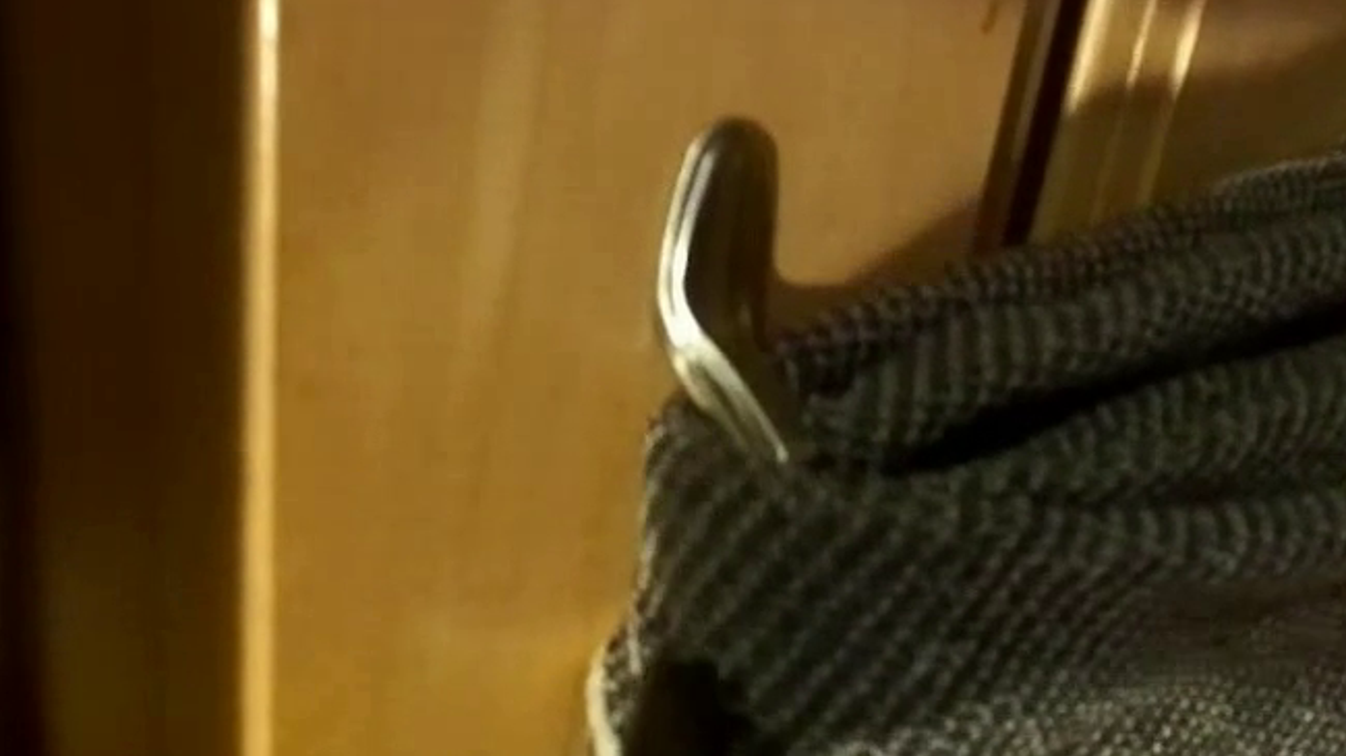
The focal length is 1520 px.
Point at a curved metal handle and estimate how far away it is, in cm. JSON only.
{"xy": [719, 259], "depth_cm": 17.7}
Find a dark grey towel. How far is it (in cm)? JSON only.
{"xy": [1280, 518], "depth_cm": 20.2}
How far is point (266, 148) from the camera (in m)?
0.13
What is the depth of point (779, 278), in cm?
18.8
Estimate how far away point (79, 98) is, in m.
0.12
